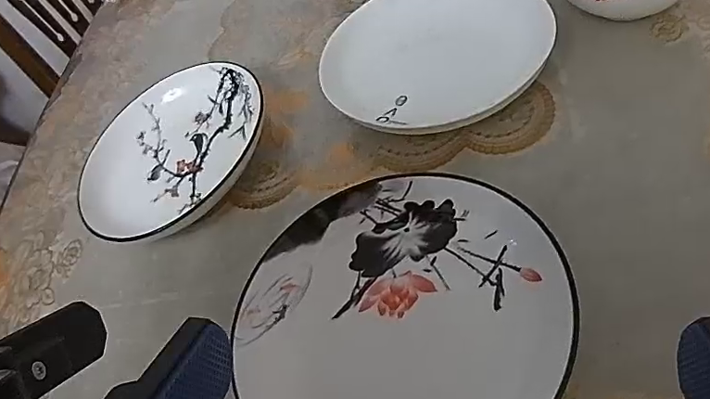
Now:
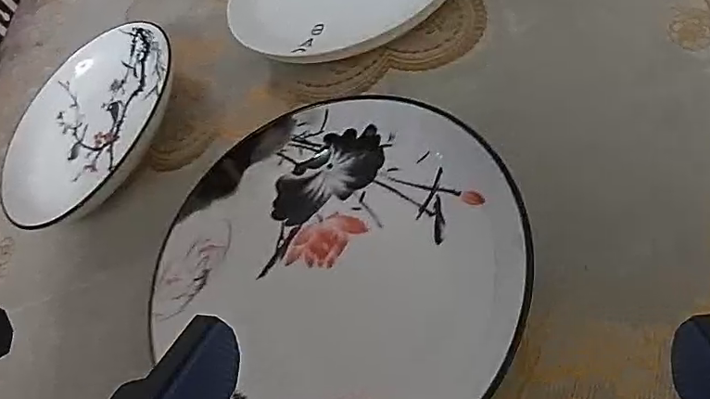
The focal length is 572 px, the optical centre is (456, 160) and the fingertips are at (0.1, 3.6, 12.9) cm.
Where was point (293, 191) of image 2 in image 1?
[371, 247]
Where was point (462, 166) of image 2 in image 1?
[525, 247]
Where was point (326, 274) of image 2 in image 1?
[395, 323]
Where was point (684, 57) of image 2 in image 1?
out of view
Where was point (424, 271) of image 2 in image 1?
[481, 332]
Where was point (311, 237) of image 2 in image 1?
[385, 289]
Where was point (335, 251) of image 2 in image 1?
[405, 305]
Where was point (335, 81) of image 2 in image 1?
[414, 152]
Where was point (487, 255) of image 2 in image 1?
[537, 326]
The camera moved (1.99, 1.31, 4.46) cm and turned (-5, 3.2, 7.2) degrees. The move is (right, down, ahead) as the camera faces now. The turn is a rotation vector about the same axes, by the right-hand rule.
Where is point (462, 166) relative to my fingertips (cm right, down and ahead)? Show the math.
Same point in image 1: (525, 247)
Lens distortion: small
Corrected for the turn = (525, 247) rotated by (5, -3.2, -7.2) degrees = (499, 189)
Shift in x = 499 - 462 = 37 px
Pixels from centre = 499 - 456 = 43 px
Depth = (focal length * move right - pixels from centre * move ahead) / shift = (572 * 1.99 - 43 * 4.46) / 37 = (1138.28 - 191.78) / 37 = 946.5 / 37 = 25.6 cm
Right of the camera = (x - centre x) * depth / focal length = (462 - 456) * 25.6 / 572 = 0.3 cm
Down from the camera = (y - centre y) * depth / focal length = (166 - 160) * 25.6 / 572 = 0.3 cm
Offset = (right, down, depth) - fingertips = (0.3, 0.3, 25.6) - (0.1, 3.6, 12.9) = (0.2, -3.3, 12.7) cm
If I closed now, would that point be between the fingertips? no
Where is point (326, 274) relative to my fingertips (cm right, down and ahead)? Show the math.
Same point in image 1: (395, 323)
Lens distortion: small
Corrected for the turn = (395, 323) rotated by (5, -3.2, -7.2) degrees = (382, 279)
Shift in x = 382 - 326 = 56 px
Pixels from centre = 382 - 456 = -74 px
Depth = (focal length * move right - pixels from centre * move ahead) / shift = (572 * 1.99 - (-74) * 4.46) / 56 = (1138.28 - (-330.04)) / 56 = 1468.32 / 56 = 26.2 cm
Right of the camera ≈ -6.2 cm
Down from the camera ≈ 5.4 cm
Offset = (right, down, depth) - fingertips = (-6.2, 5.4, 26.2) - (0.1, 3.6, 12.9) = (-6.3, 1.8, 13.3) cm
If I closed now, would that point be between the fingertips? no
